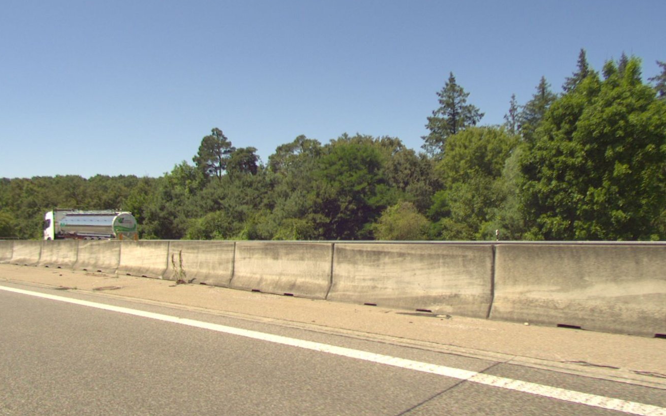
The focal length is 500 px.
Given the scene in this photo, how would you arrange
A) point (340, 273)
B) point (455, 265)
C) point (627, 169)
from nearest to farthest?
point (455, 265)
point (340, 273)
point (627, 169)

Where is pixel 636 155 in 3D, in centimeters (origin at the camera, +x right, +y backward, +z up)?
(1565, -2657, 262)

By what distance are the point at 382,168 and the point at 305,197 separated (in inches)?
360

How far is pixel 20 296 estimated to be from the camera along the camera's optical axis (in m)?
12.6

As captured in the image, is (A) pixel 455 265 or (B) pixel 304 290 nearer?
(A) pixel 455 265

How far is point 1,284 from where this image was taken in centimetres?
1611

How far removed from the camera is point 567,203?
91.8 feet

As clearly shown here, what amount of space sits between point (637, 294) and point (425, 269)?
3.21 m

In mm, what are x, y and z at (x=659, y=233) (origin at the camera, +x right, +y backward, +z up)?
(17277, -27137, -1344)

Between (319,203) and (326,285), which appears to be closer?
(326,285)

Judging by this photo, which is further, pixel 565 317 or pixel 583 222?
pixel 583 222

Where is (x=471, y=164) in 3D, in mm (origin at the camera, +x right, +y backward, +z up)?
(16213, -59837, 4887)

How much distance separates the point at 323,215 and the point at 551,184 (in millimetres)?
23245

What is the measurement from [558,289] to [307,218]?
3948cm

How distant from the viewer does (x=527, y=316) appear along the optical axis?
7.48 metres

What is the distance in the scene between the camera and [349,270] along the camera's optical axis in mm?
10043

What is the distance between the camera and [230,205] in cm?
5248

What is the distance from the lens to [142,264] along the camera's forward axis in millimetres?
16304

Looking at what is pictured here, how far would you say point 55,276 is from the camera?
60.0 feet

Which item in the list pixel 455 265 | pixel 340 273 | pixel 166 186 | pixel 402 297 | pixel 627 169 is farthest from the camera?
pixel 166 186

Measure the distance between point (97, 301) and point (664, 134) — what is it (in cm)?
2719

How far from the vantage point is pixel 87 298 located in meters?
11.8

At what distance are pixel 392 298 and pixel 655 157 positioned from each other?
2324 centimetres
